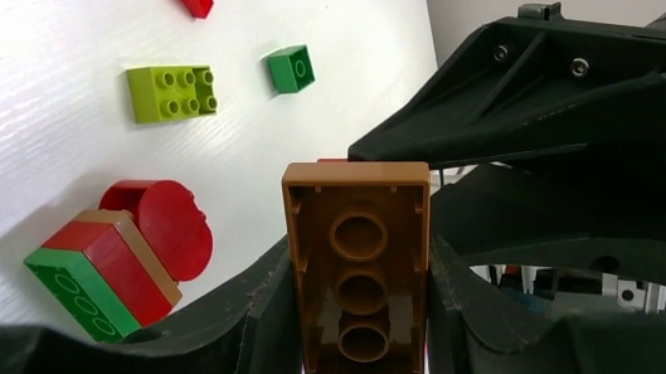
**Tell me the distance between the camera and the green lego @ 288,66. Answer in m.**
0.392m

**How far is the green brick @ 165,92 in front of your fingers, counting only the direction they point? Answer in m.**
0.141m

